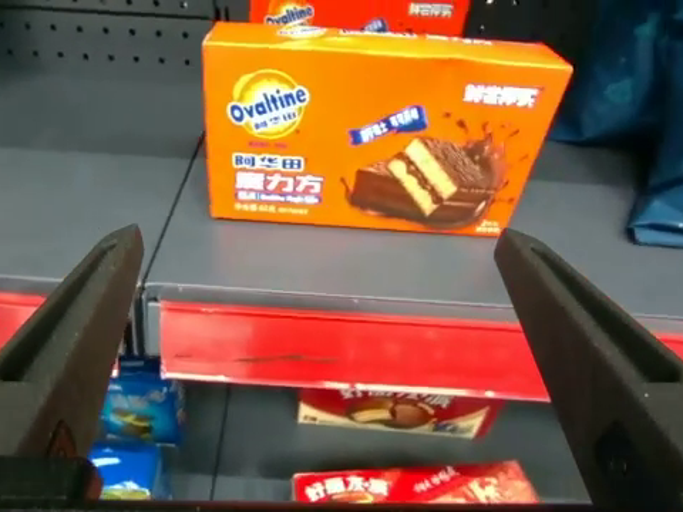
> Relative to the orange cake box @ 374,128, is the grey shelf board @ 309,268 up or down in the image?
down
> Quick one: the orange cake box @ 374,128 narrower than 20 centimeters? Yes or no?
yes
